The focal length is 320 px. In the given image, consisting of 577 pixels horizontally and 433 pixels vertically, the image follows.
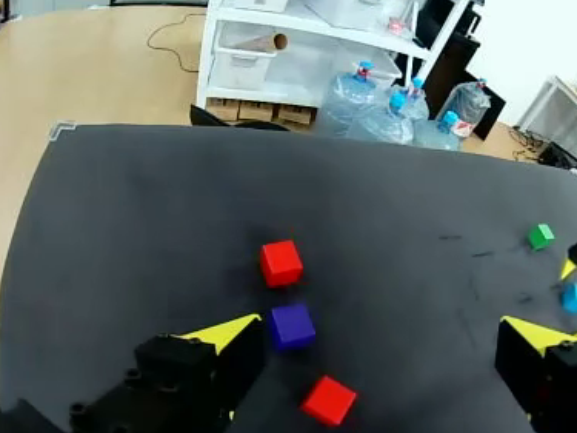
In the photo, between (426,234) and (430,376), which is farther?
(426,234)

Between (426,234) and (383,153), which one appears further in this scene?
(383,153)

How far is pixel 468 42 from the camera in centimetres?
149.1

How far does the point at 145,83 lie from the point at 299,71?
934 millimetres

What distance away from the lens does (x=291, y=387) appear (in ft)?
0.808

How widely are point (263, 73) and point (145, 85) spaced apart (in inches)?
31.36

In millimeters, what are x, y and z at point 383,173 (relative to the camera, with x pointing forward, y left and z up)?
(438, -133, 61)

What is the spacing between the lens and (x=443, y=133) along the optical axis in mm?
1297

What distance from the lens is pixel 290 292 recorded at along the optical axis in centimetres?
30.3

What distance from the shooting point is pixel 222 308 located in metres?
0.280

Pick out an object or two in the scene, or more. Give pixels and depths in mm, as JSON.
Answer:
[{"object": "red cube", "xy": [280, 262], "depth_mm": 288}, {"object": "purple cube", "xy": [290, 322], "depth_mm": 254}]

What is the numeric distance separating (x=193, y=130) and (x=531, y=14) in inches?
101.91

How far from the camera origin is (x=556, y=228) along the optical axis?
45.6cm

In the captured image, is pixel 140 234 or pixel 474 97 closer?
pixel 140 234

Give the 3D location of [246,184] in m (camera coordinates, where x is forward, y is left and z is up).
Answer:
(0.375, 0.049, 0.037)

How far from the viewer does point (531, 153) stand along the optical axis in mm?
2204

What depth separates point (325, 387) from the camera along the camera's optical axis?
224mm

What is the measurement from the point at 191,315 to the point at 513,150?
271.9 centimetres
